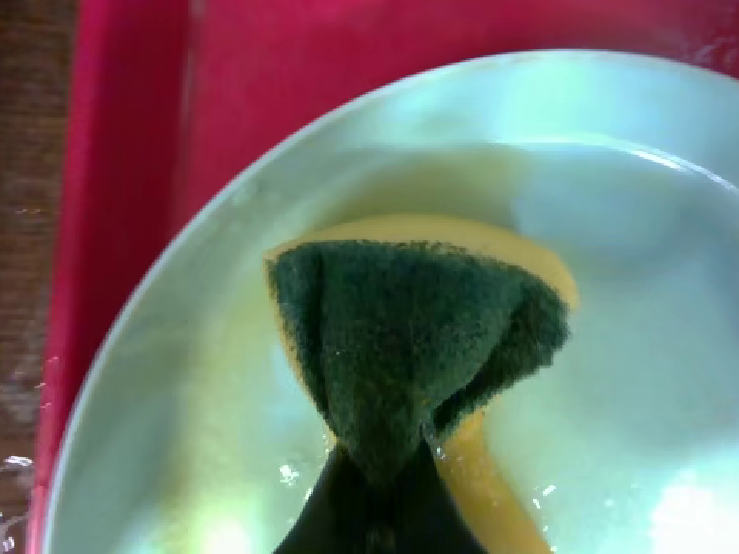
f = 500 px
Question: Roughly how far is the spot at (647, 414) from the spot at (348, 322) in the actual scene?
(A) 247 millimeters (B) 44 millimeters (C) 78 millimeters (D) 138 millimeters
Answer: C

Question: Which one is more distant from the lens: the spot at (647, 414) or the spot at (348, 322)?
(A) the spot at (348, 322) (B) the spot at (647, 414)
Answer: B

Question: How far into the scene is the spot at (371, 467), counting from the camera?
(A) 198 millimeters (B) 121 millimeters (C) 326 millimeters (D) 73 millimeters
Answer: D

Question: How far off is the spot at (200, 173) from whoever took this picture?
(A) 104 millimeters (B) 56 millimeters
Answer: A

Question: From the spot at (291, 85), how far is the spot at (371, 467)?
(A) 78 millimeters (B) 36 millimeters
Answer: A

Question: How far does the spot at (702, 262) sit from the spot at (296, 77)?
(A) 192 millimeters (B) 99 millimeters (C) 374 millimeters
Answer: B

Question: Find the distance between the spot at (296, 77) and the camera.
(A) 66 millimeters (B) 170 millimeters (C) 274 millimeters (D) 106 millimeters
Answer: D

